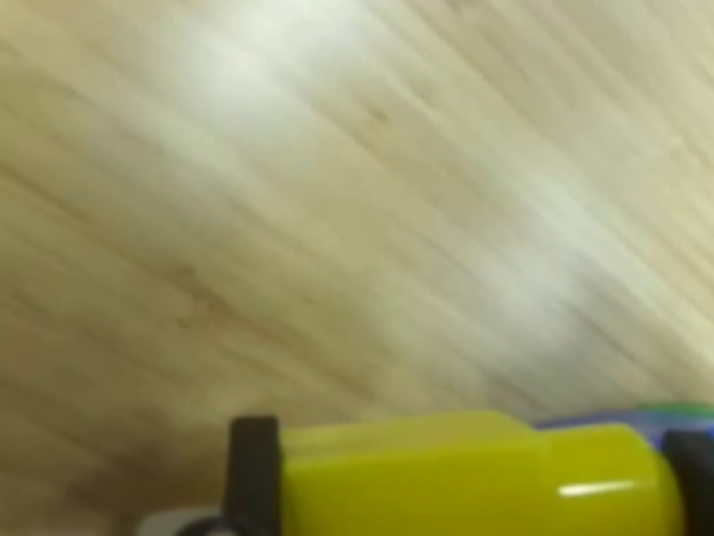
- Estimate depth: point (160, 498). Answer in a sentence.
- Looking through the camera, point (160, 498) is about 154 mm away.
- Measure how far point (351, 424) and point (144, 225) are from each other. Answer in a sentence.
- The distance of point (351, 424) from point (144, 225) is about 48 mm.
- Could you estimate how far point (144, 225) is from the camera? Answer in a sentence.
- The photo places point (144, 225) at a depth of 154 mm.
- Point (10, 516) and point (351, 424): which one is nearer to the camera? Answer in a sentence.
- Point (10, 516) and point (351, 424) differ in depth, and the closer of them is point (10, 516).
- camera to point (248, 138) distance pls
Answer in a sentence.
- Judging by eye, point (248, 138) is 166 mm from the camera.
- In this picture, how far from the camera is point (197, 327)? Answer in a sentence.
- Along the camera's viewing axis, point (197, 327) is 159 mm out.
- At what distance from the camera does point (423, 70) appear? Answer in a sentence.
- The distance between the lens and point (423, 70) is 191 mm.
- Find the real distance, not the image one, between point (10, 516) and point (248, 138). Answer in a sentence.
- The 3D distance between point (10, 516) and point (248, 138) comes to 68 mm.
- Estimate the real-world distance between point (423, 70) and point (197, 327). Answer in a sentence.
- A string stretched from point (423, 70) to point (197, 327) would measure 66 mm.
